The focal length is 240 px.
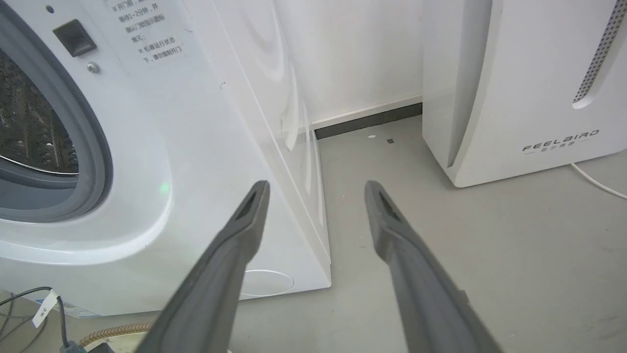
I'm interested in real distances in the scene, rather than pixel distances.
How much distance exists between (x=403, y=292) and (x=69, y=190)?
46.1 cm

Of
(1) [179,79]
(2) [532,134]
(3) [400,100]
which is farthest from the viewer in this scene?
(3) [400,100]

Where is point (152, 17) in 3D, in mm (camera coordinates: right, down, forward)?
(-103, -101, 151)

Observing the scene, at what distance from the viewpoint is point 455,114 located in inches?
17.36

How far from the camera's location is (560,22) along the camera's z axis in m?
0.29

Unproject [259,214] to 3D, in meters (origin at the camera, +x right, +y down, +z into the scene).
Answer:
(-0.020, 0.015, 0.090)

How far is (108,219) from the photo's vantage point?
31.6cm

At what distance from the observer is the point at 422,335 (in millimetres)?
59

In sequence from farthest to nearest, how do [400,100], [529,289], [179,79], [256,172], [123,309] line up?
[400,100] → [123,309] → [529,289] → [256,172] → [179,79]

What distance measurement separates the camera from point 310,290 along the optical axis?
0.47m

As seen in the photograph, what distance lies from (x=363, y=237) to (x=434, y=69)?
37.1 cm

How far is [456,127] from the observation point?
0.46 m

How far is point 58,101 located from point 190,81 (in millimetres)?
132

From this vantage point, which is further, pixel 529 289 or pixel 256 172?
pixel 529 289

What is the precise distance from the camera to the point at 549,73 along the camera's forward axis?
33.8 centimetres

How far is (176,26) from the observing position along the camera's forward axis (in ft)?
0.51

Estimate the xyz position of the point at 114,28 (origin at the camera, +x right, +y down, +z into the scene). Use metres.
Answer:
(-0.130, -0.096, 0.153)

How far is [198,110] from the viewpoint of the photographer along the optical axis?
0.20m

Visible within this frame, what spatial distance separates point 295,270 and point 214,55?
0.33m

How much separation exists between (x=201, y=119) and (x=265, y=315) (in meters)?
0.41

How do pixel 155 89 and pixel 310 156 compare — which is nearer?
pixel 155 89

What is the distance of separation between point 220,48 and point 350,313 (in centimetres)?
44.2

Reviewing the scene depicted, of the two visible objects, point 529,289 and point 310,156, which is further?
point 310,156
